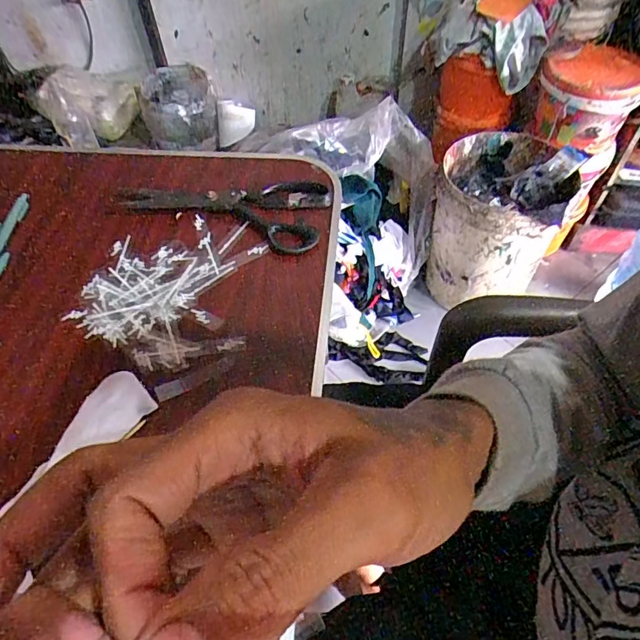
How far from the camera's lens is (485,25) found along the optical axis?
1019mm

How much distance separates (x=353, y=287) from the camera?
1.166 metres

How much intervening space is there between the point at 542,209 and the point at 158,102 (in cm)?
110.8

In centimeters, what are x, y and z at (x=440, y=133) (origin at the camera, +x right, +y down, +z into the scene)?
(28.6, -44.3, 114.6)

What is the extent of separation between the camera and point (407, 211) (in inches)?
46.79

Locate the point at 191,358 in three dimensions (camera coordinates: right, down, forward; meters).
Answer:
(-0.115, 0.034, 0.430)

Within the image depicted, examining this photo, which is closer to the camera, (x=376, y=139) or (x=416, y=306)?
(x=376, y=139)

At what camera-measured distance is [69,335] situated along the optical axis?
444 millimetres

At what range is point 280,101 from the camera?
4.852 feet

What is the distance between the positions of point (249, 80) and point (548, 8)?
31.85 inches

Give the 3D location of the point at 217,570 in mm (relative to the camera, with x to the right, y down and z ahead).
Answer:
(-25, 60, 115)

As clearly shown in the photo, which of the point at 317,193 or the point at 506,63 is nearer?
the point at 317,193

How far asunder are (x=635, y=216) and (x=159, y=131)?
1.348 m

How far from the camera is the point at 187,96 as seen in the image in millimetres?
1567

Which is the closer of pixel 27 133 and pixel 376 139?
pixel 376 139

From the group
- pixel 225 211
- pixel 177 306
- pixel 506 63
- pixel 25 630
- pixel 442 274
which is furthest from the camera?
pixel 442 274

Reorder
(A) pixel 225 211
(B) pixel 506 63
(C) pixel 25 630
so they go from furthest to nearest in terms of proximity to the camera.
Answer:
(B) pixel 506 63 > (A) pixel 225 211 > (C) pixel 25 630

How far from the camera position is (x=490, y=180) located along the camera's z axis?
1052mm

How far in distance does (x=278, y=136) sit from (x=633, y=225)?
0.918 metres

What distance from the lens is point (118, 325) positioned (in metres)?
0.454

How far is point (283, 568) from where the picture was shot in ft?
0.373

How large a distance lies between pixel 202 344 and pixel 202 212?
16.7cm

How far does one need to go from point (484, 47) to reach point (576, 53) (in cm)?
18.5
